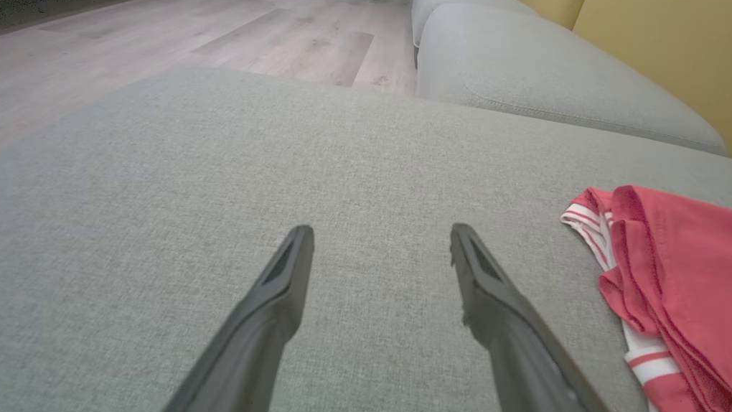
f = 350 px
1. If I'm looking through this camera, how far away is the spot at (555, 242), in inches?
9 inches
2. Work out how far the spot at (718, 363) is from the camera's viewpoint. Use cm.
15 centimeters
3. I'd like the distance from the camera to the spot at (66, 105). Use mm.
1057 millimeters
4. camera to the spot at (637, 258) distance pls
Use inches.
8 inches
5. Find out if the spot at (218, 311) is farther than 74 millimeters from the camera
yes
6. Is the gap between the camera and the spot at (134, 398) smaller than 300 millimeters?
yes
